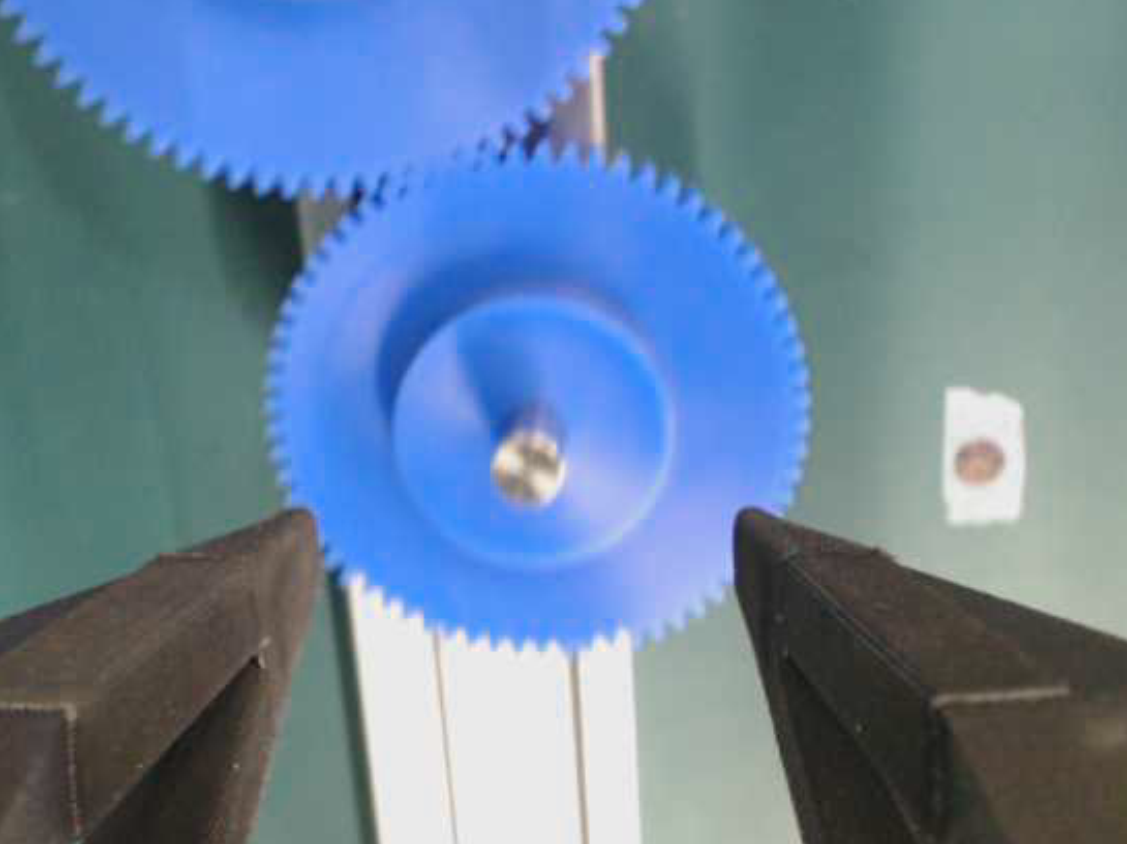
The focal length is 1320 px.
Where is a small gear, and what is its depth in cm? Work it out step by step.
Pixel: (540, 381)
Edge pixels: (269, 369), (806, 425)
Size in pixels = √((806 - 269)² + (425 - 369)²) = 540 px
Physical size ≈ 10.1 cm
Depth = focal length × physical size / size in pixels = 1320 × 10.1 / 540 = 24.7 cm
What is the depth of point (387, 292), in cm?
24.0
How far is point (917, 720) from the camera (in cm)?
10.6
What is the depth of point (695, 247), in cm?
23.5
